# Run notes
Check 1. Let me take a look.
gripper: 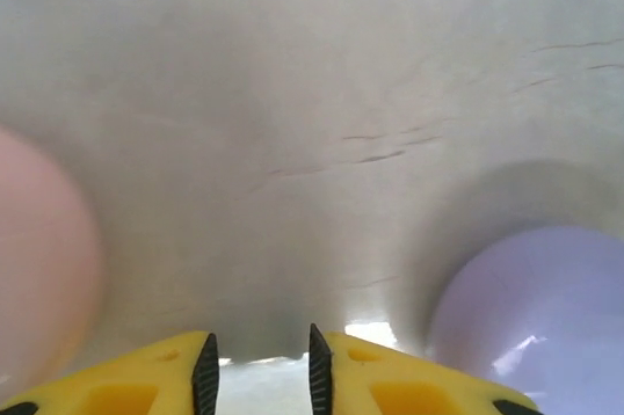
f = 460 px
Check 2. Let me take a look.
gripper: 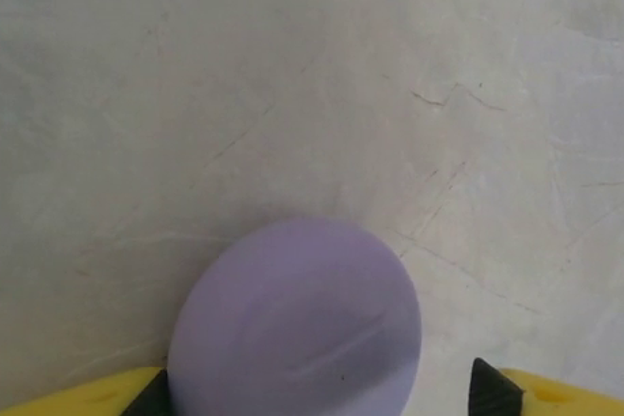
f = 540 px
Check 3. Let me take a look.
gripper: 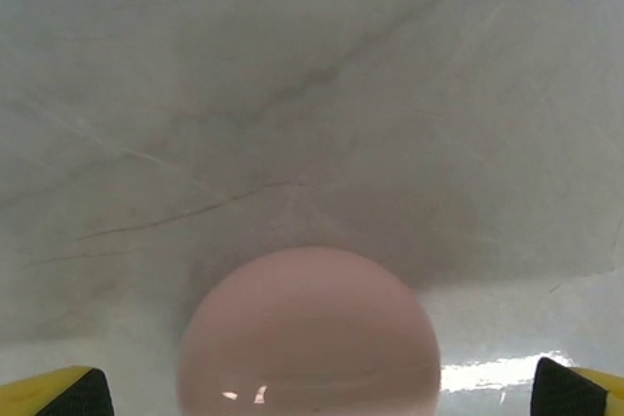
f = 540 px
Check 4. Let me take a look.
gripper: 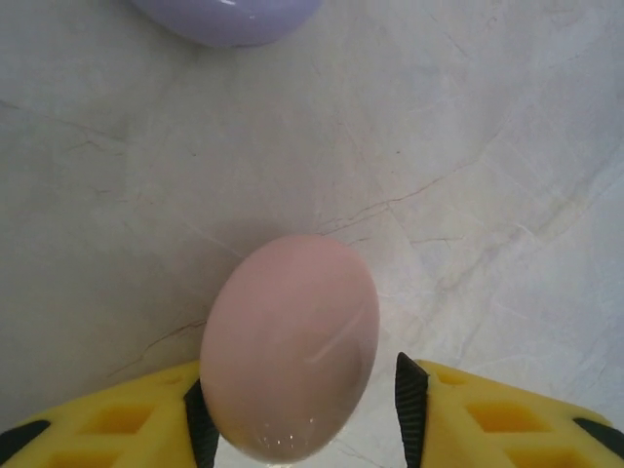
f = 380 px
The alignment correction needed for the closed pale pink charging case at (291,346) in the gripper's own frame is 4 millimeters to the left and 23 millimeters up.
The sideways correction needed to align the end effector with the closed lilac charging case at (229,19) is 14 millimeters to the left.
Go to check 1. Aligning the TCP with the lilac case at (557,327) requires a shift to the right.
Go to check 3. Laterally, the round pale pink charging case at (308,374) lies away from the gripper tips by 3 millimeters to the left.
